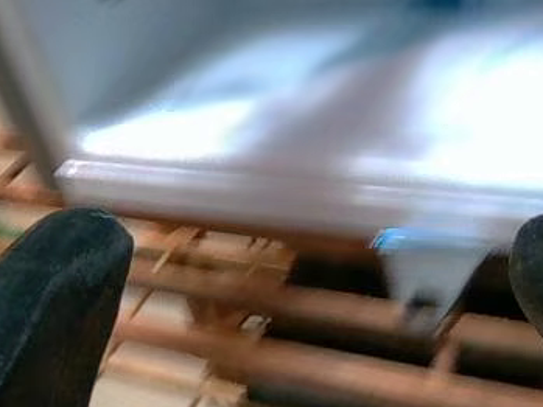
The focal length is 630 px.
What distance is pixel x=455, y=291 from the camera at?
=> 247 mm.
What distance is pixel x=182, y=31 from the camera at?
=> 380 mm.
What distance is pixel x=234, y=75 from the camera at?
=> 344 mm.
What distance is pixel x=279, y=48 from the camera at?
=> 356 mm.
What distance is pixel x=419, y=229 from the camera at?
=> 259 mm.
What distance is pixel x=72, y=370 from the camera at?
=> 77 mm.
